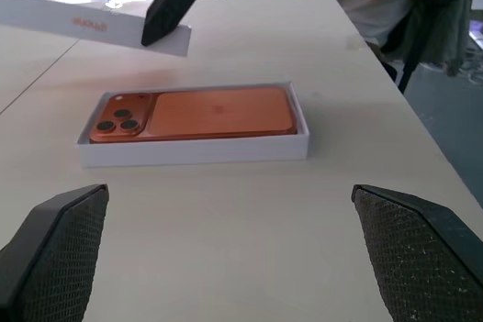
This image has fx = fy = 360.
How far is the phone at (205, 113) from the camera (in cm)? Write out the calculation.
Physical size ≈ 15.7 cm
Endpoints: (96, 119), (291, 110)
Size in the image = √((291 − 96)² + (119 − 110)²) = 195 px
Distance = focal length × physical size / size in the image = 360 × 15.7 / 195 = 29.0 cm
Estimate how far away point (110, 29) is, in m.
0.337
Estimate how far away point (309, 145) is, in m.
0.290
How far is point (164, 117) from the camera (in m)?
0.293
